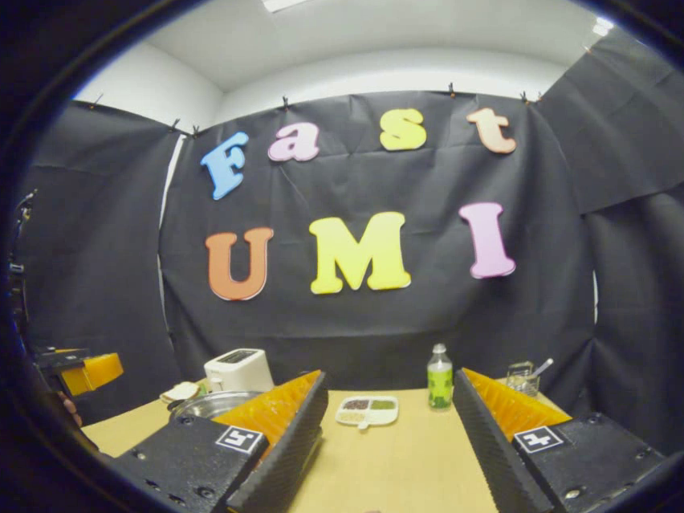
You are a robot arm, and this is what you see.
What's the distance between the point at (337,448) and the point at (405,275)?
Options: 221 millimetres | 636 millimetres | 315 millimetres | 447 millimetres
636 millimetres
Farther one, the point at (517,375) or the point at (546,392)?
Options: the point at (517,375) | the point at (546,392)
the point at (546,392)
Check whether the distance from the camera to the point at (403,385) is below 2000 millimetres.
Options: No | Yes
Yes
Does the point at (405,275) lie beyond 2000 millimetres of the camera?
Options: Yes | No
No
Any idea how far the point at (328,209) is from the point at (517,375)?
Options: 1719 millimetres | 865 millimetres
865 millimetres
Where along the depth axis is the point at (337,448), counting from the camera?
Options: 390 millimetres | 1035 millimetres | 239 millimetres | 635 millimetres
390 millimetres
